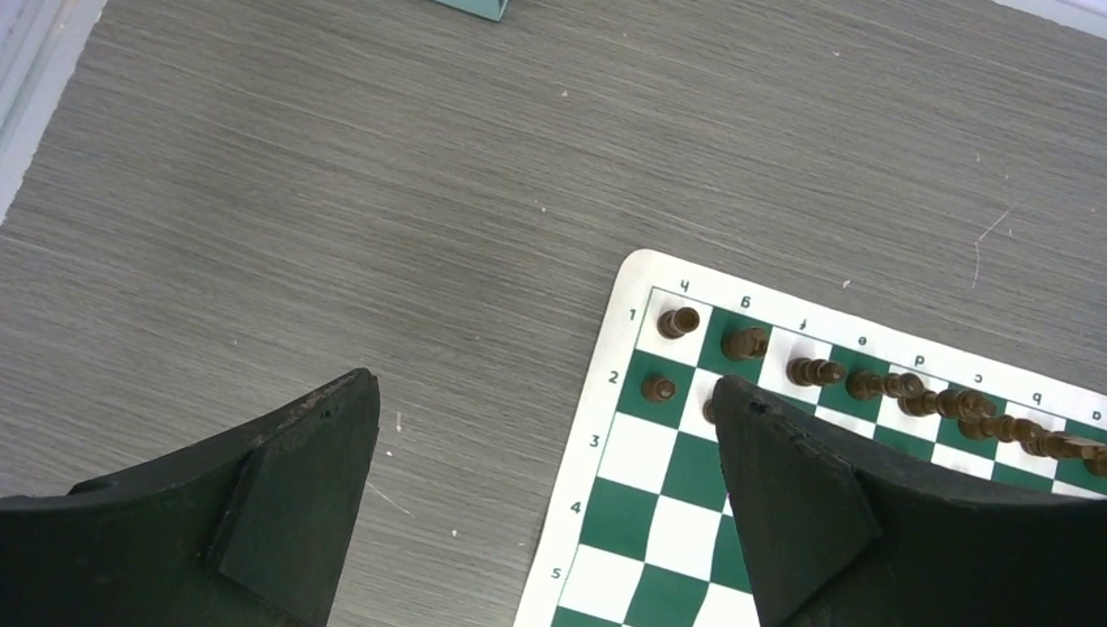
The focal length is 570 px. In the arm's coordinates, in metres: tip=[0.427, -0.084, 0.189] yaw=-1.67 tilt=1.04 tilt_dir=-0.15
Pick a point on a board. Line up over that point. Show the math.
Board: pixel (636, 567)
Where the gripper would land: (521, 397)
Gap right in the image ≈ 0.064 m
Gap up in the image ≈ -0.091 m
Image right, in the arm's axes = (cos(yaw), sin(yaw)) = (cos(-1.67), sin(-1.67)) = (-0.099, -0.995)
Image up, in the arm's axes = (-sin(yaw), cos(yaw)) = (0.995, -0.099)
Move = gap right · image right + gap up · image up = 0.064 · (-0.099, -0.995) + (-0.091) · (0.995, -0.099) = (-0.097, -0.055) m
Target = tip + move = (0.427, -0.084) + (-0.097, -0.055) = (0.330, -0.139) m
Distance to move = √((-0.097)² + (-0.055)²) = 0.112 m
Lined up before the move (within 0.02 m)? 0.112 ≥ 0.02, so no
